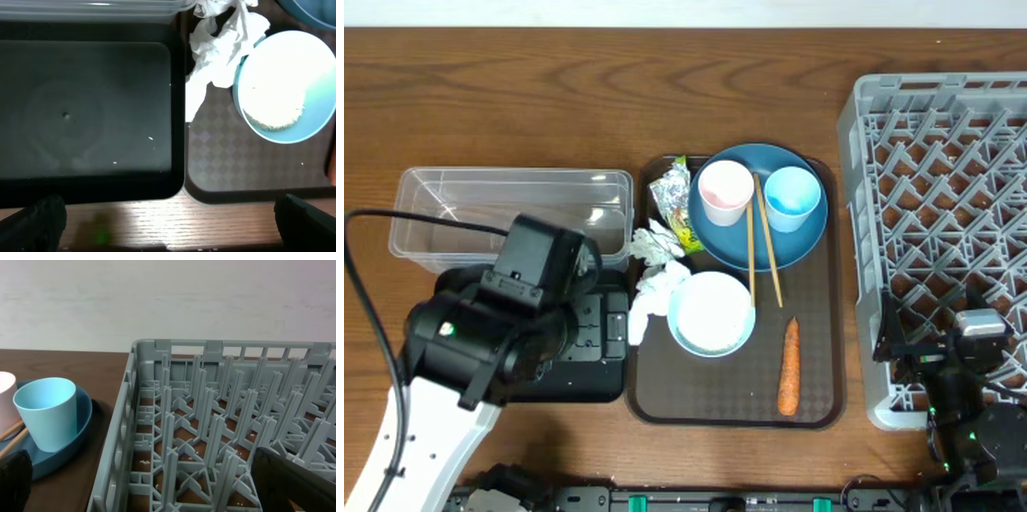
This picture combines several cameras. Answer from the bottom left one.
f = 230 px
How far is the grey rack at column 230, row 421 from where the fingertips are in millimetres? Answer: 296
